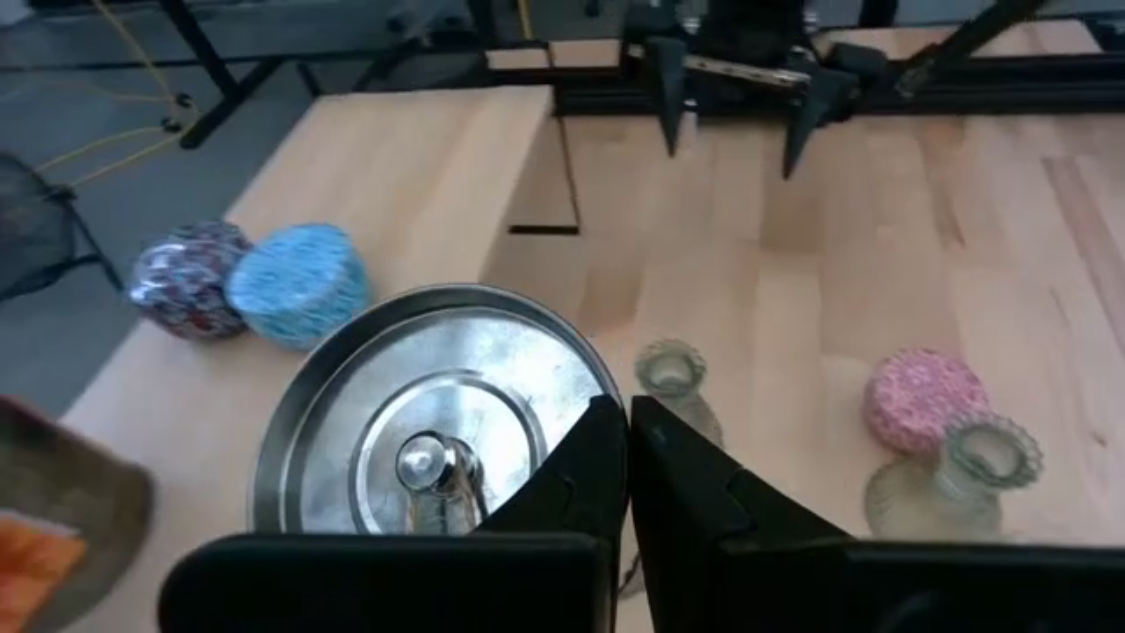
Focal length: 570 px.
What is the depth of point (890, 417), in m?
0.343
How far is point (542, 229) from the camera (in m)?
0.550
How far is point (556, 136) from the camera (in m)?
0.641
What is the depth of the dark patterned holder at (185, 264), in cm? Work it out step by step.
Actual size: about 6.2 cm
Edges: (183, 336), (193, 226)
Size in the image = sqrt((193 - 183)^2 + (336 - 226)^2) = 110 px
Depth = focal length * actual size / size in the image = 570 * 6.2 / 110 = 32.1 cm
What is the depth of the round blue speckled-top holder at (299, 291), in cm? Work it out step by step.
Actual size: about 6.2 cm
Edges: (249, 324), (352, 244)
Size in the image = sqrt((352 - 249)^2 + (324 - 244)^2) = 130 px
Depth = focal length * actual size / size in the image = 570 * 6.2 / 130 = 27.2 cm
